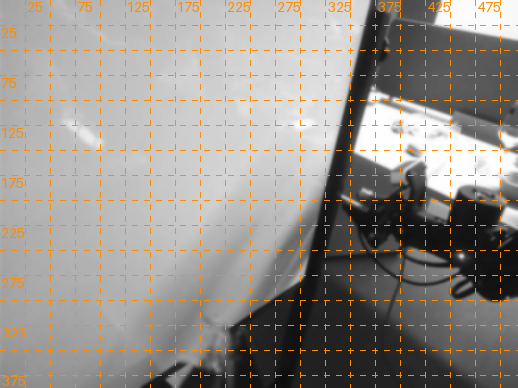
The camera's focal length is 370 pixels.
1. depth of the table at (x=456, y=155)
1.21 m
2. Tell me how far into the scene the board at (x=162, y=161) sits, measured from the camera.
0.36 m
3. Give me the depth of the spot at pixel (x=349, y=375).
1.33 m
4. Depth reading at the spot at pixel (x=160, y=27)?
0.30 m
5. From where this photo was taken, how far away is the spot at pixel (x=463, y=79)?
1.46 m
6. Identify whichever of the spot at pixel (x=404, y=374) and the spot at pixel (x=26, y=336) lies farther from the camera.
the spot at pixel (x=404, y=374)
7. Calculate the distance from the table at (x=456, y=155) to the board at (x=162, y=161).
1.12 m
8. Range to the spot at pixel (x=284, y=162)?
0.50 m
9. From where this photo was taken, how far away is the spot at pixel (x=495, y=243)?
0.48 m
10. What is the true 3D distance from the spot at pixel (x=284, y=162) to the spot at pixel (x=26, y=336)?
0.34 m
